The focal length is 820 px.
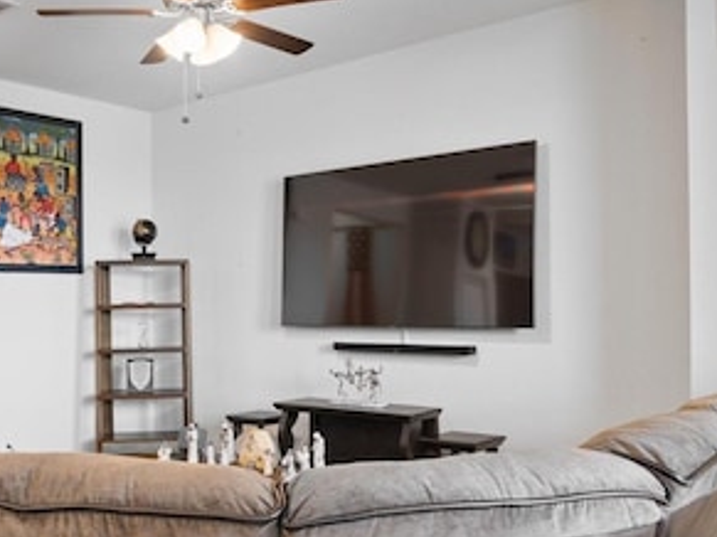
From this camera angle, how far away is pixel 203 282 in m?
5.90

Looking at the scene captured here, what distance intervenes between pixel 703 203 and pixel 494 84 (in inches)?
59.7

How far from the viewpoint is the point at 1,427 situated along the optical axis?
5.15 metres

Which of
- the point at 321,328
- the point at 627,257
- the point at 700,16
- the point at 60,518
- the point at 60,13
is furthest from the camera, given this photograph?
the point at 321,328

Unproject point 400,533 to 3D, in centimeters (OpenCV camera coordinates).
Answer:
(7, 44, 134)

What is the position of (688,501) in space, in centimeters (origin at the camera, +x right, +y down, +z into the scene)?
(67, 48, 172)

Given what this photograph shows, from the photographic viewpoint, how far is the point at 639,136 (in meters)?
4.14

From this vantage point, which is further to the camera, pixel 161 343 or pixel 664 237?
pixel 161 343

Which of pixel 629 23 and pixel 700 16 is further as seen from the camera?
pixel 629 23

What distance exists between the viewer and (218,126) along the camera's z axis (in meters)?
5.88

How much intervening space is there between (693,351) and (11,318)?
13.3 feet

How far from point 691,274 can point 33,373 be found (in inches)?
160

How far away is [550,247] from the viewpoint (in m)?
4.39

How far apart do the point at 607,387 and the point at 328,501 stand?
3140 millimetres

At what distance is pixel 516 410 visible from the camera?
4462 millimetres

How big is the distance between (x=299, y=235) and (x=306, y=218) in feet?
0.41

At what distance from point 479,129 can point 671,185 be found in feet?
3.61

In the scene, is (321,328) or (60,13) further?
(321,328)

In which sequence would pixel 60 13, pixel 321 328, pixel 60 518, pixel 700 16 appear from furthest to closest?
pixel 321 328 → pixel 700 16 → pixel 60 13 → pixel 60 518

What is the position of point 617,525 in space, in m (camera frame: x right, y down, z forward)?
(0.46, 0.47, 1.51)

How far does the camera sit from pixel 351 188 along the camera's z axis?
5105 millimetres

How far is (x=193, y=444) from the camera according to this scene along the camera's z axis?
3467 mm

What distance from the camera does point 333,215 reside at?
5179 mm
